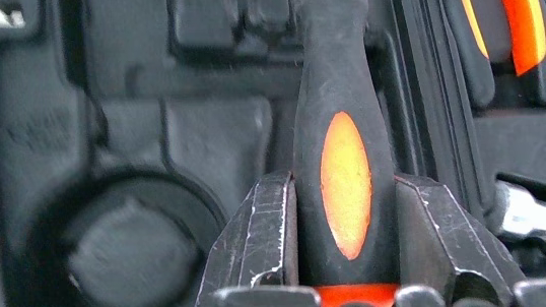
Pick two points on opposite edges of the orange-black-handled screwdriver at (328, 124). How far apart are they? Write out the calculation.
True size ≈ 2.0 cm
Edge pixels: (296, 127), (384, 121)
Size in the image = √((384 - 296)² + (127 - 121)²) = 88 px
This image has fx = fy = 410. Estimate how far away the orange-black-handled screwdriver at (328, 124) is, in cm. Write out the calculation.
Distance from the camera = focal length · true size / size in the image = 410 · 2.0 / 88 = 9.3 cm
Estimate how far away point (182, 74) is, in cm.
14.3
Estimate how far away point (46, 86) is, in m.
0.120
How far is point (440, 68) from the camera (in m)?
0.153
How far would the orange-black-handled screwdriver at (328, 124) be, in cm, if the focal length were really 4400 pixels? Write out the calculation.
Distance from the camera = focal length · true size / size in the image = 4400 · 2.0 / 88 = 100.0 cm
